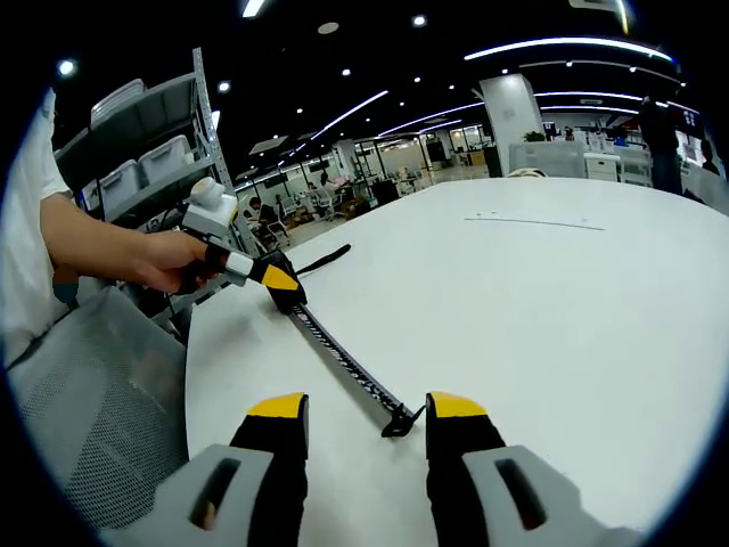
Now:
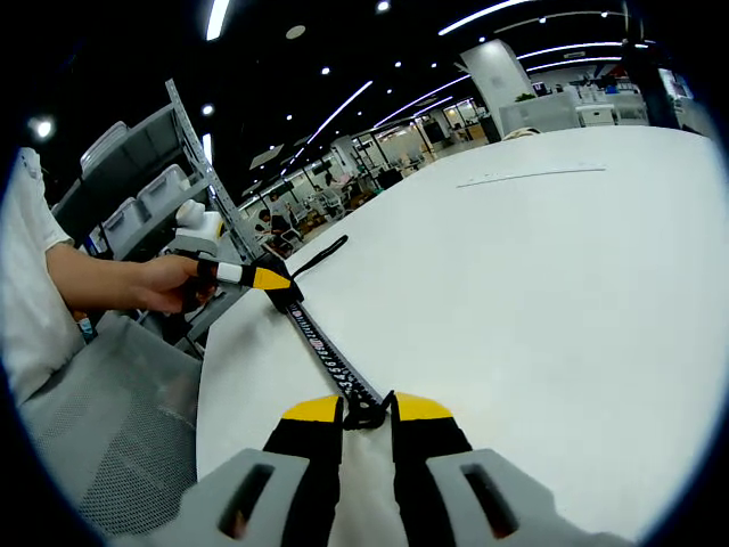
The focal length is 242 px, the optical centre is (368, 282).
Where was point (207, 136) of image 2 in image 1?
[217, 113]
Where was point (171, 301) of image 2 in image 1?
[170, 280]
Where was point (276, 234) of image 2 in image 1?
[262, 223]
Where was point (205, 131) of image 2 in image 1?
[215, 108]
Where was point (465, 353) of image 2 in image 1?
[475, 376]
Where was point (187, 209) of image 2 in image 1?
[205, 187]
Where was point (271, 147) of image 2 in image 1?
[275, 136]
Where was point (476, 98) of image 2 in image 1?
[485, 126]
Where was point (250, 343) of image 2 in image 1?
[245, 337]
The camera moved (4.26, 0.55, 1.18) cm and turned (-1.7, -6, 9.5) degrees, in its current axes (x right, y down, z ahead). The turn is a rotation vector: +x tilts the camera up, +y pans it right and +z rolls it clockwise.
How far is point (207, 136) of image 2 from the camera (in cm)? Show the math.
Match in image 1: (217, 113)
Lens distortion: too large to triangulate
Estimated depth ≈ 234.4 cm
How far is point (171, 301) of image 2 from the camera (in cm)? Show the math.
Match in image 1: (170, 280)
Lens distortion: too large to triangulate
Estimated depth ≈ 26.8 cm
